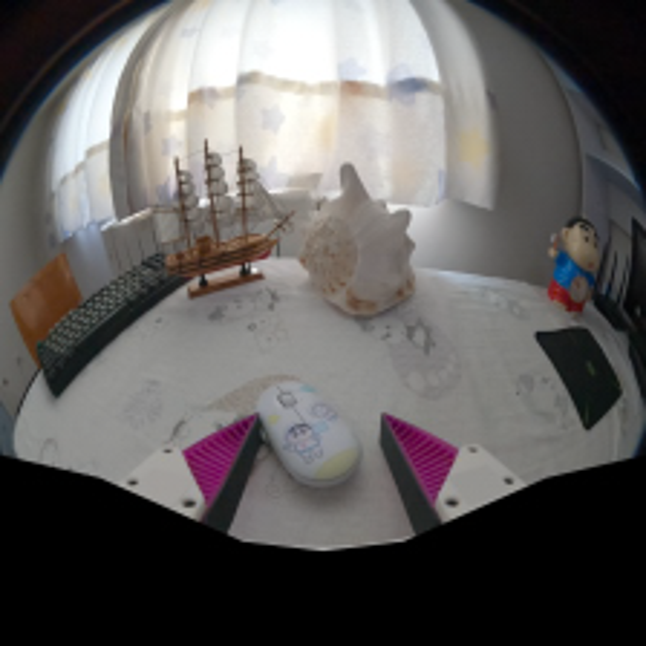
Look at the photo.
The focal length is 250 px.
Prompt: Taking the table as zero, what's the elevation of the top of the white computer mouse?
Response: roughly 2.9 centimetres

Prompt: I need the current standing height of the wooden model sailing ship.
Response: roughly 19.9 centimetres

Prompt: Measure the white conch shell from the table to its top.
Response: roughly 15.4 centimetres

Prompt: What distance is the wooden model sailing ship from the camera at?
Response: roughly 36.3 centimetres

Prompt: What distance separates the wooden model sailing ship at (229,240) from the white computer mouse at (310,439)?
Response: roughly 32.1 centimetres

